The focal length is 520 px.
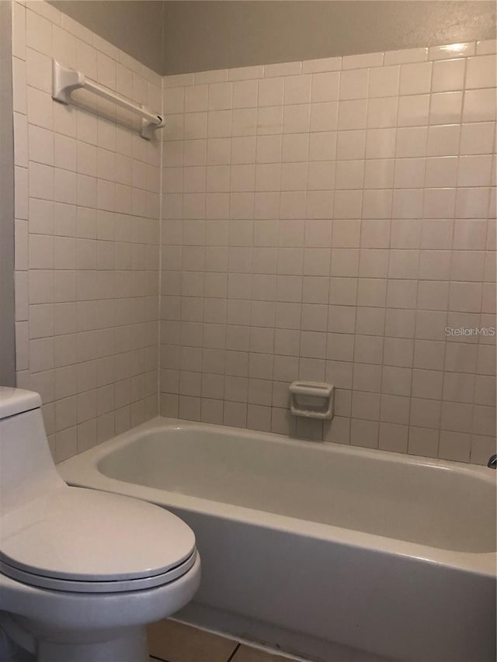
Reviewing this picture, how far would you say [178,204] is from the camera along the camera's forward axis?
2398 millimetres

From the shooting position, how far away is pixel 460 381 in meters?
2.03

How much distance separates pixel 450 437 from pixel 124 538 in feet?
4.45

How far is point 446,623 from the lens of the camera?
1.40 meters

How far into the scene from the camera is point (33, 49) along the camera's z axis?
5.49ft

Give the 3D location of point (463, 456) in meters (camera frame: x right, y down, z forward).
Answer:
(0.85, 0.50, 2.05)

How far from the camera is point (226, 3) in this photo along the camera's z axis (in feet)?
7.24

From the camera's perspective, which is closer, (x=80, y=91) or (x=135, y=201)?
(x=80, y=91)

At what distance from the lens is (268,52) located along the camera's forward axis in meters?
2.18

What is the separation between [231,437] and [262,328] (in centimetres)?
51

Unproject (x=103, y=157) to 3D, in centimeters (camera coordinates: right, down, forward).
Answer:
(-57, -68, 202)

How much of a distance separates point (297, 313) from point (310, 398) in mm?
371

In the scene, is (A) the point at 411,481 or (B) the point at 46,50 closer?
(B) the point at 46,50

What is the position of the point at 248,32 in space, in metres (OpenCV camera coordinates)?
(0.00, -1.27, 2.20)

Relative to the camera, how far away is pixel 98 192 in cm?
201

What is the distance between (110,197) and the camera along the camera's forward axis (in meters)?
2.08

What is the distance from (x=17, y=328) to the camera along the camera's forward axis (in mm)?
1691

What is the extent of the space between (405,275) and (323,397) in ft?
1.97

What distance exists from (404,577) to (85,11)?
84.4 inches

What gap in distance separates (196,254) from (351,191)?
746 millimetres
